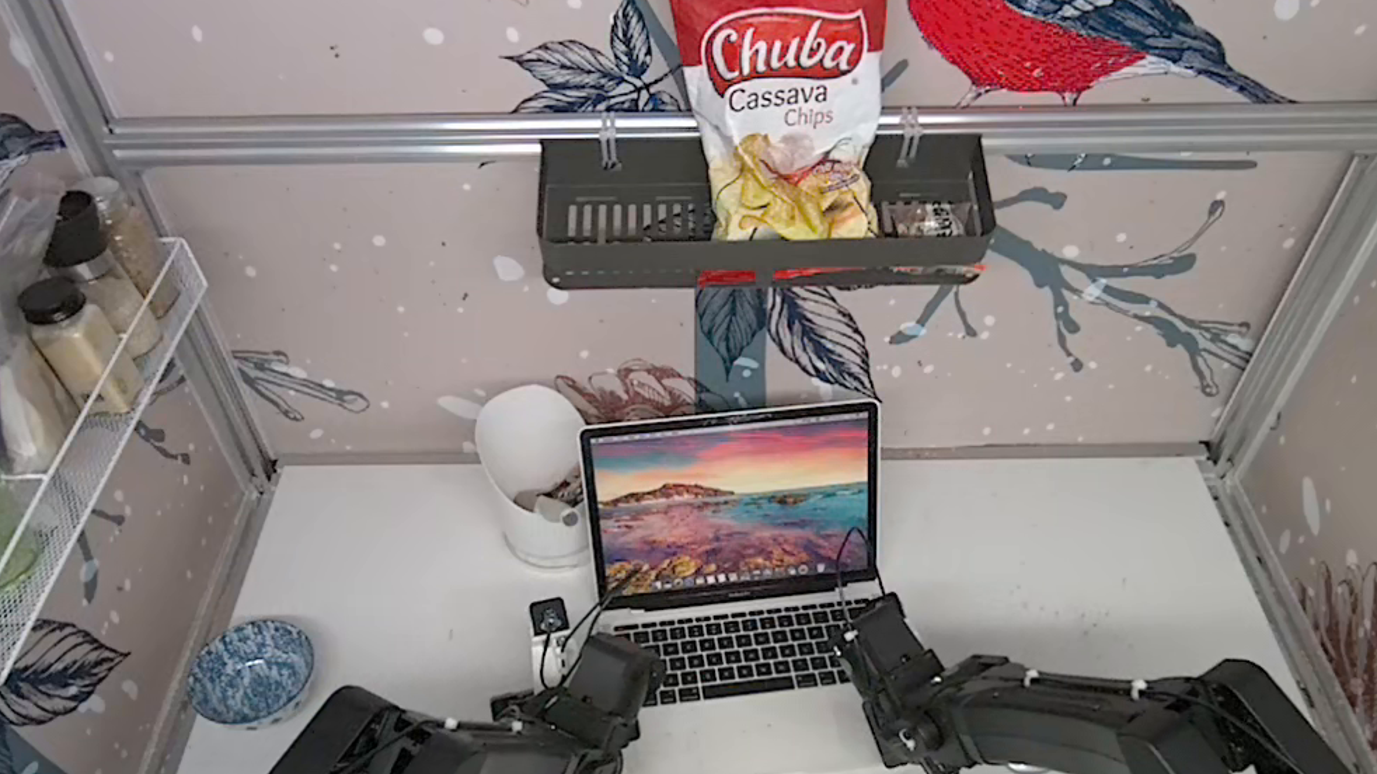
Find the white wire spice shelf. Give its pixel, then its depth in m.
(76, 304), 0.763 m
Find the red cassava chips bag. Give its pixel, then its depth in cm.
(788, 94), 84.0 cm
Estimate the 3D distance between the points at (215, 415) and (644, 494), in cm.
54.2
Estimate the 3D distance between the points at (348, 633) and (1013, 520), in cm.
75.4
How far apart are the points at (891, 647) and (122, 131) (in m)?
0.837
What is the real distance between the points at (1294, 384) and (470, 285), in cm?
93.6
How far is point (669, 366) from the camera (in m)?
1.205
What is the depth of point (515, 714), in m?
0.905
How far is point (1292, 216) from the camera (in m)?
1.072
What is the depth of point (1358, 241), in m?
1.024
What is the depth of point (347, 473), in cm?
124.7
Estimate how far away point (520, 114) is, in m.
0.976
